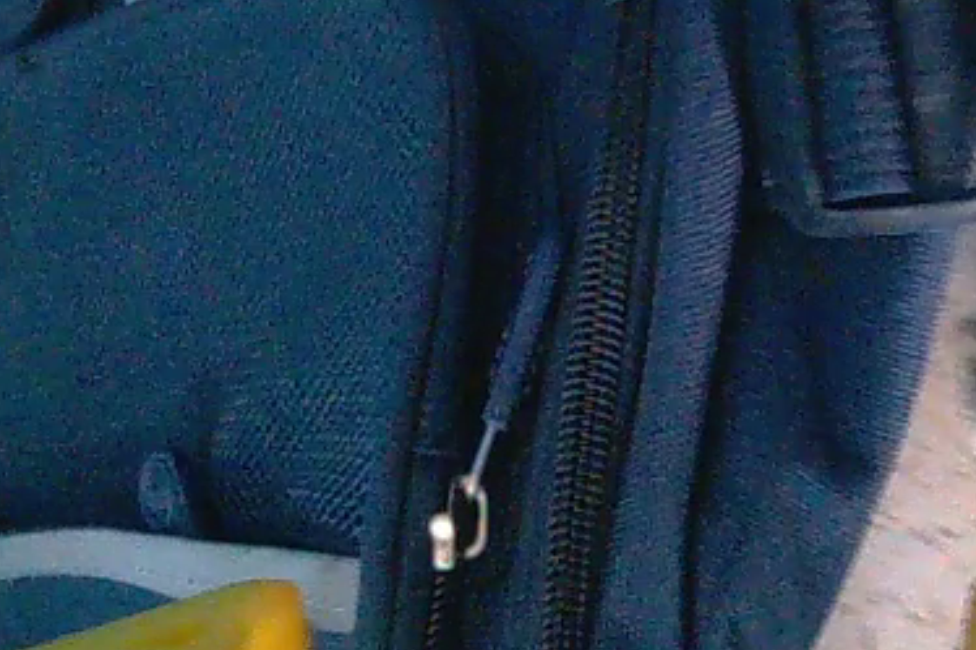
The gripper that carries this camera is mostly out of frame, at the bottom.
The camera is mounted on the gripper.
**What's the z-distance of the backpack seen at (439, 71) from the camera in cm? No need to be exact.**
The distance between the lens and the backpack is 15 cm.

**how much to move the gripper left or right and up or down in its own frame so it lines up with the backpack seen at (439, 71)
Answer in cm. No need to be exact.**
The in-plane displacement from the gripper axis to the backpack seen at (439, 71) amounts to 3 cm left and 3 cm up.

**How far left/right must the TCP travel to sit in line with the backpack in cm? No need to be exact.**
Taken left-right from the claw, the backpack is located 3 cm left.

